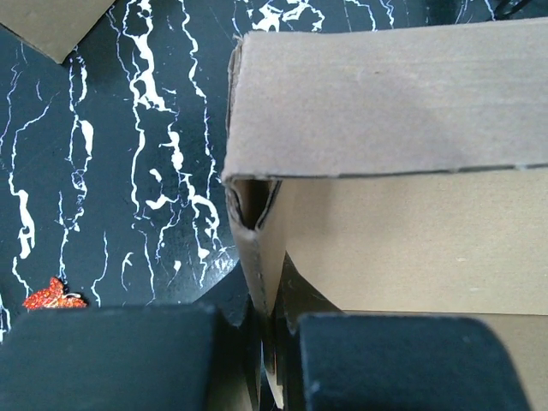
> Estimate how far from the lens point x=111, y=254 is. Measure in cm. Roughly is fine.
24cm
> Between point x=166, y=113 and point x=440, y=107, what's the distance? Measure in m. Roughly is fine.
0.22m
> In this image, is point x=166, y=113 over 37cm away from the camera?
no
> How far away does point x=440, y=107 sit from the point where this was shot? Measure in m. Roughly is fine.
0.06m
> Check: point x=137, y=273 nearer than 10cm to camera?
no
